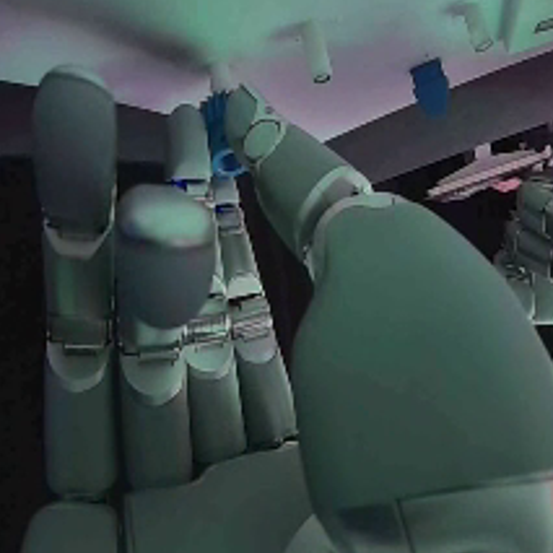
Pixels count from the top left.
Which of the spot at [463, 27] and the spot at [388, 79] is at the front, depth-wise?
The spot at [463, 27].
Could you tell me how far apart the spot at [388, 79] and the spot at [338, 61] really are?
Roughly 4.9 centimetres.
Compute the depth of the spot at [338, 61] in camera coordinates.
Roughly 14.9 centimetres.
Tell which is farther away: the spot at [237, 71] or the spot at [86, 45].
The spot at [237, 71].
how far away is the spot at [419, 58] from the camera in this shot
Roughly 16.3 centimetres.
Range to the spot at [346, 53]?
Roughly 14.4 centimetres.
I want to know how far the spot at [86, 45] is from the spot at [463, 27].
Roughly 16.2 centimetres.
